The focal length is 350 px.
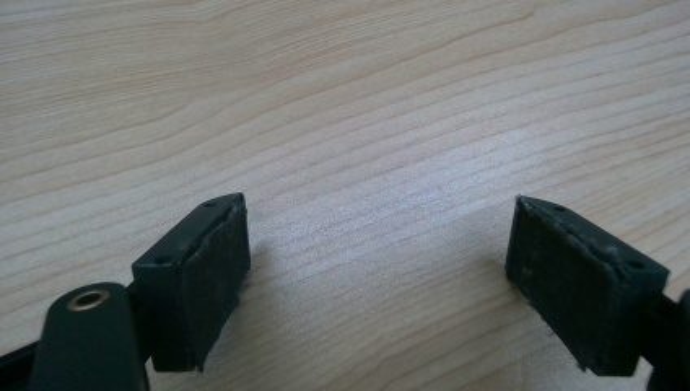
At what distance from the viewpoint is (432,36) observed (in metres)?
0.157

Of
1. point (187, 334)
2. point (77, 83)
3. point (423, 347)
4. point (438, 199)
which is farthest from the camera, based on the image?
point (77, 83)

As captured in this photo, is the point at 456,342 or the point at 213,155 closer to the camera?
the point at 456,342

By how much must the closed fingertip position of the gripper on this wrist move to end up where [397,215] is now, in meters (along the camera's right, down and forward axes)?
(0.008, -0.001, 0.004)

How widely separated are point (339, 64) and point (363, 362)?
0.373 ft

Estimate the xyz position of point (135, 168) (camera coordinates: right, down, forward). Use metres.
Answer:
(-0.074, -0.010, 0.124)

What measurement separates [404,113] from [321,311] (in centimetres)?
8.0

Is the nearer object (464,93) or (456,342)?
(456,342)

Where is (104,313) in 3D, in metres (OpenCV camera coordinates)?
(-0.039, 0.019, 0.056)

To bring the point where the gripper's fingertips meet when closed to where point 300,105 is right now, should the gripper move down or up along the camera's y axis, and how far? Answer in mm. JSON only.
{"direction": "up", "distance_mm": 43}

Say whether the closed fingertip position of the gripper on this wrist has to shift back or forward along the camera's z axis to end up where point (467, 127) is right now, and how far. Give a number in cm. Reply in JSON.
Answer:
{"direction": "forward", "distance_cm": 2.0}

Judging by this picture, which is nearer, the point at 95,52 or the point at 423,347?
the point at 423,347

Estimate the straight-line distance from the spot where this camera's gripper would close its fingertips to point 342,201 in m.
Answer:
0.013

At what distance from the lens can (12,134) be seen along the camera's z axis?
13.0cm

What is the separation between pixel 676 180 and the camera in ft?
0.408

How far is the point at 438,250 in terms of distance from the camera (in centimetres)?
11.2

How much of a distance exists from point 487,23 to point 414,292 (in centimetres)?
12.9

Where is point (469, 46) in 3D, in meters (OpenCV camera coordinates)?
(0.055, -0.066, 0.154)

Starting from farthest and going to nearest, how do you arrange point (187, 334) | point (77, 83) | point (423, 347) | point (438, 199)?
1. point (77, 83)
2. point (438, 199)
3. point (423, 347)
4. point (187, 334)

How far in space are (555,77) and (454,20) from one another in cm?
5.1

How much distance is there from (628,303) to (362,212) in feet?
0.240

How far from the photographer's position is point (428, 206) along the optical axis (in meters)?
0.119

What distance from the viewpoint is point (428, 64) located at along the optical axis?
149mm

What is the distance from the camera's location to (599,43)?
15.6cm

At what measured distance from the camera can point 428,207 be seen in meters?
0.119

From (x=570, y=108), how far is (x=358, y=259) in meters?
0.105

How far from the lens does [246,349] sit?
0.099 m
